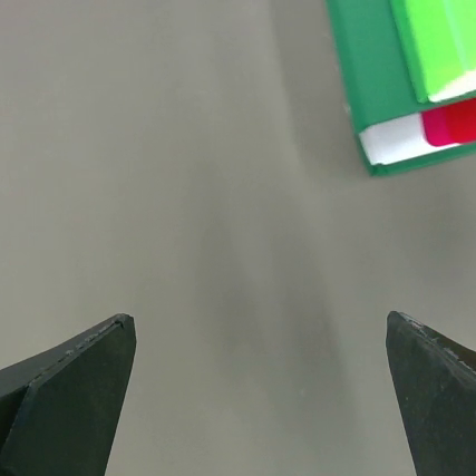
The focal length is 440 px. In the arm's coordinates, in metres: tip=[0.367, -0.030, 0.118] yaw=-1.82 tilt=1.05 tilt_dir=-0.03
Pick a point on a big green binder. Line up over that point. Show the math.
Big green binder: pixel (375, 67)
Spot straight below the gripper: (323, 325)
Offset right in the image ~ 0.041 m
Offset up in the image ~ 0.091 m
Image right, in the arm's axes = (cos(yaw), sin(yaw)) = (cos(-1.82), sin(-1.82)) = (-0.247, -0.969)
Image up, in the arm's axes = (-sin(yaw), cos(yaw)) = (0.969, -0.247)
Move = offset right * image right + offset up * image up = 0.041 * (-0.247, -0.969) + 0.091 * (0.969, -0.247) = (0.078, -0.062) m
Target = tip + move = (0.367, -0.030) + (0.078, -0.062) = (0.445, -0.092) m
Distance to move = sqrt(0.078**2 + (-0.062)**2) = 0.100 m
Lined up already (within 0.02 m)? 0.100 >= 0.02, so no
